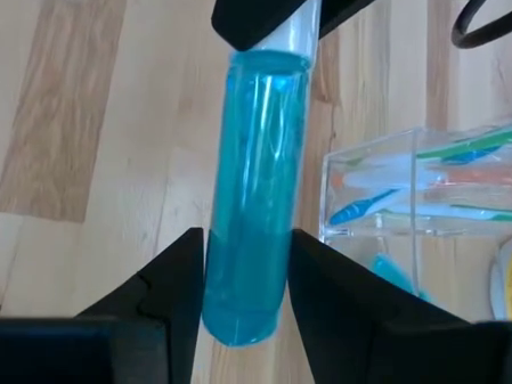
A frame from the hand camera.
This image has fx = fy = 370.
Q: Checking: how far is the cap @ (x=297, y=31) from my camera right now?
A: Estimated at 3 inches.
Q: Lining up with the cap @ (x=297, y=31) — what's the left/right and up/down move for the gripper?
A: That's 0 inches to the right and 2 inches up.
